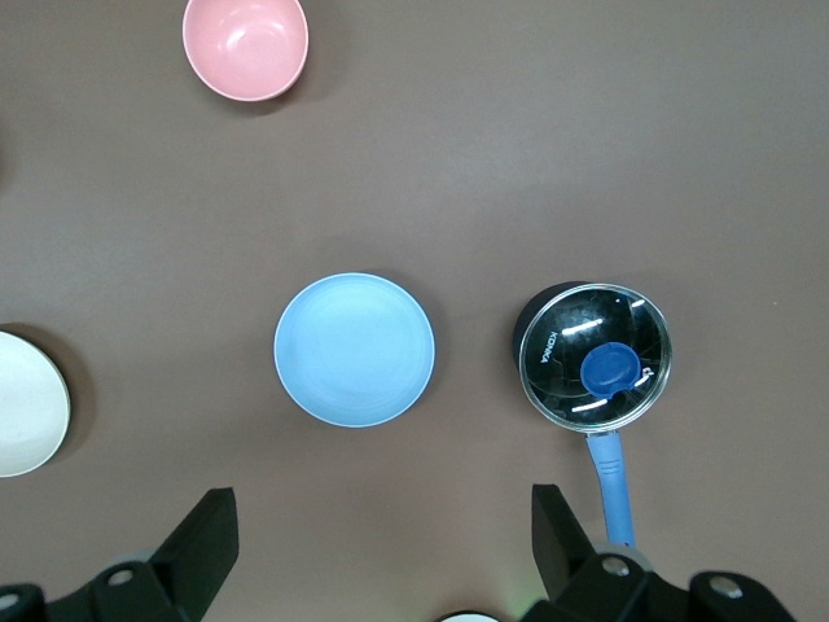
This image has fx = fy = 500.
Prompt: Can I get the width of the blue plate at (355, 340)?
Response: About 7.9 inches

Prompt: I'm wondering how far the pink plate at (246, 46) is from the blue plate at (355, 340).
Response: About 14.5 inches

